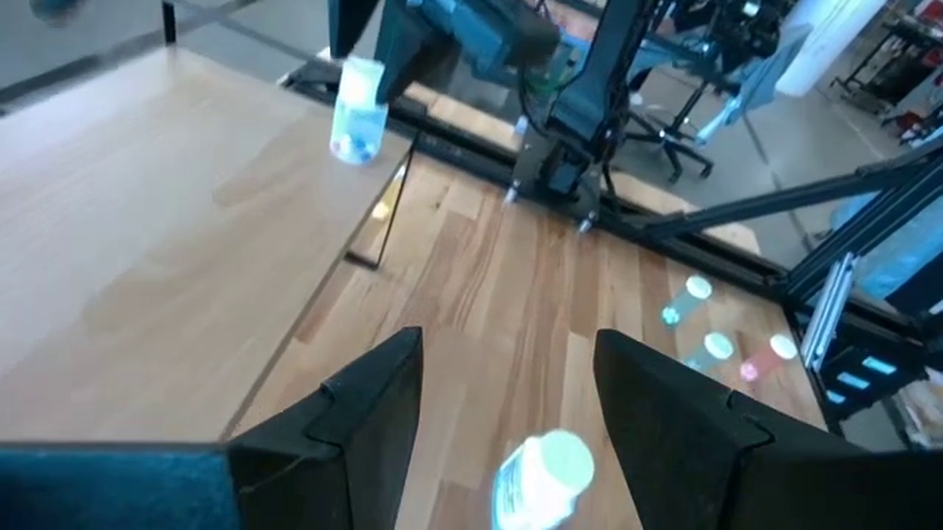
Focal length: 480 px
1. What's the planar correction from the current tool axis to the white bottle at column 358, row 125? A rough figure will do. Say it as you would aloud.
left nine centimetres and up four centimetres
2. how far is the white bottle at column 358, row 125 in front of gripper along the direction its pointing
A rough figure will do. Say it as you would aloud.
twenty-two centimetres
